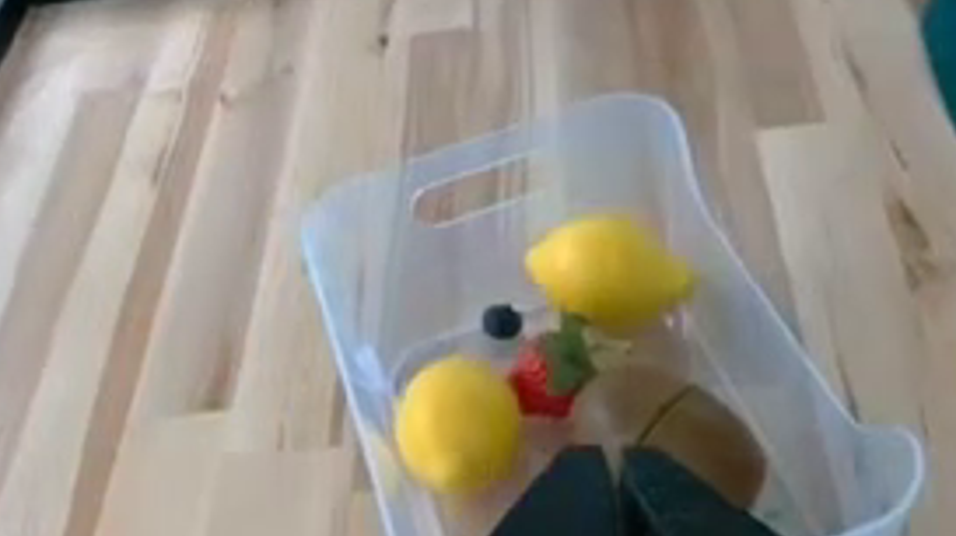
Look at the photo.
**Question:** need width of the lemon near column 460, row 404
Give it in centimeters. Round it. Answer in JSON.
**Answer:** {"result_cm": 4}

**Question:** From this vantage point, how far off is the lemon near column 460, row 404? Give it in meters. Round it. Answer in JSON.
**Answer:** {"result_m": 0.37}

